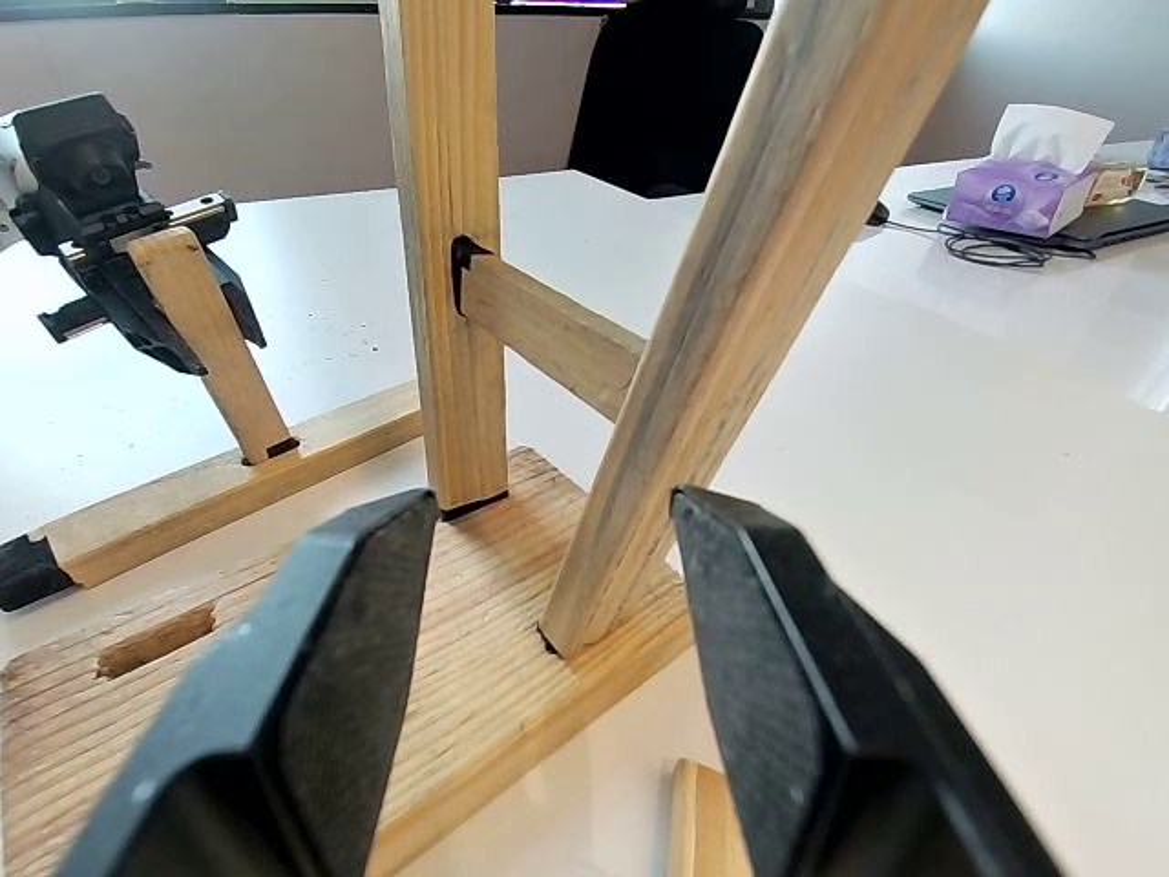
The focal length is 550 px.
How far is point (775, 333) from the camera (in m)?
0.120
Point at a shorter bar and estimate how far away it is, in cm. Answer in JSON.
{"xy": [590, 355], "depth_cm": 15.5}
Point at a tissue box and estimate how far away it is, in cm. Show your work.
Location: (1016, 196)
Opposite edges: (955, 184), (1084, 207)
Size in pixels = sqrt((1084 - 955)^2 + (207 - 184)^2) = 131 px
Real size: about 14.2 cm
Distance = focal length * real size / size in pixels = 550 * 14.2 / 131 = 59.6 cm
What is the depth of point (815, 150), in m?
0.089
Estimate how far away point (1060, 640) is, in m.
0.226
